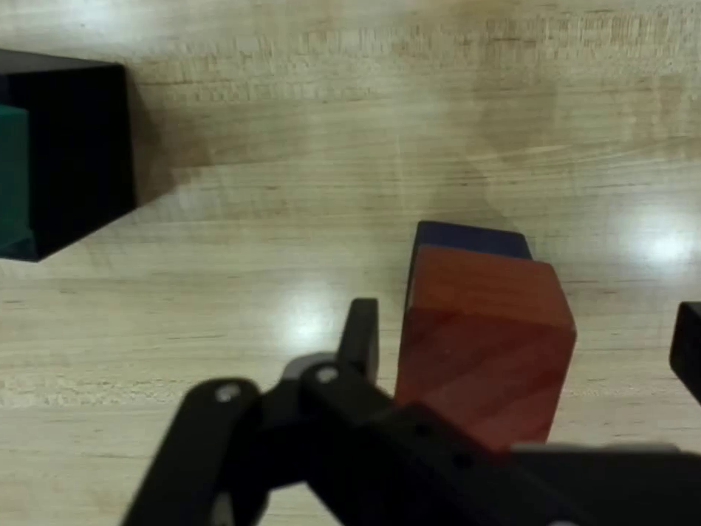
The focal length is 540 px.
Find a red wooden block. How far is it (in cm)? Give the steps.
Location: (487, 357)
Opposite edges: (401, 335), (567, 365)
Size in pixels = sqrt((567 - 401)^2 + (365 - 335)^2) = 169 px
True size: about 5.0 cm
Depth = focal length * true size / size in pixels = 540 * 5.0 / 169 = 16.0 cm
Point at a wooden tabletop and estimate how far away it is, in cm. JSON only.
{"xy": [620, 348], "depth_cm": 27.1}
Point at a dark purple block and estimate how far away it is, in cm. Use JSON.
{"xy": [472, 238], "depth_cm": 23.4}
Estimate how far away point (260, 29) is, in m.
0.224
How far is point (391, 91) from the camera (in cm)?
23.0
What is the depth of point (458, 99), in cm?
23.0
